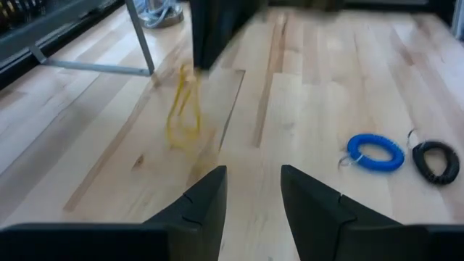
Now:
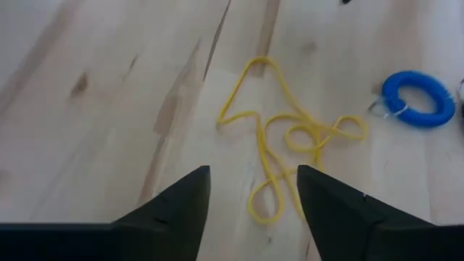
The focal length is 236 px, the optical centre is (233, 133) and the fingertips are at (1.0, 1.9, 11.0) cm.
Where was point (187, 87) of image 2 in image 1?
[208, 157]
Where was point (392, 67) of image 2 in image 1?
[353, 132]
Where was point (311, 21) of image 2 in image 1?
[291, 109]
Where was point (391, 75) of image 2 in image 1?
[353, 137]
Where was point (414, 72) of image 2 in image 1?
[369, 133]
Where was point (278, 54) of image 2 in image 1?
[269, 131]
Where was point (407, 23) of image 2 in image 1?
[361, 102]
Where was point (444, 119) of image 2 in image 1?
[397, 164]
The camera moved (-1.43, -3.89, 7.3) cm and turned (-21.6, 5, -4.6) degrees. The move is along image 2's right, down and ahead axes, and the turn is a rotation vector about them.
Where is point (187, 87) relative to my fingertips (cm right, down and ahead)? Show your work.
Same point in image 1: (208, 157)
Lens distortion: small
With the camera's turn undone = (208, 157) rotated by (21.6, -5, 4.6) degrees = (187, 63)
Disparity in y = 63 - 87 = -24 px
Pixels from centre = 63 - 133 = -70 px
Depth = (focal length * move down - pixels from centre * move ahead) / disparity = (236 * (-3.89) - (-70) * 7.3) / (-24) = (-918.04 - (-511)) / (-24) = -407.04 / (-24) = 17.0 cm
Right of the camera = (x - centre x) * depth / focal length = (187 - 233) * 17.0 / 236 = -3.3 cm
Down from the camera = (y - centre y) * depth / focal length = (87 - 133) * 17.0 / 236 = -3.3 cm
From the fingertips = (right, down, depth) - fingertips = (-3.3, -3.3, 17.0) - (1.0, 1.9, 11.0) = (-4.3, -5.2, 6.0) cm
If I closed now, would that point be between the fingertips? no
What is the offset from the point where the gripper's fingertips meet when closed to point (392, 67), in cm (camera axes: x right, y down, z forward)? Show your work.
Same point in image 1: (353, 132)
Lens distortion: small
With the camera's turn undone = (353, 132) rotated by (21.6, -5, 4.6) degrees = (338, 50)
Disparity in x = 338 - 392 = -54 px
Pixels from centre = 338 - 233 = 105 px
Depth = (focal length * move right - pixels from centre * move ahead) / disparity = (236 * (-1.43) - 105 * 7.3) / (-54) = (-337.48 - 766.5) / (-54) = -1103.98 / (-54) = 20.4 cm
Right of the camera: about 13.9 cm
Down from the camera: about -5.7 cm
From the fingertips = (right, down, depth) - fingertips = (13.9, -5.7, 20.4) - (1.0, 1.9, 11.0) = (12.9, -7.6, 9.4) cm
If I closed now, would that point be between the fingertips? no
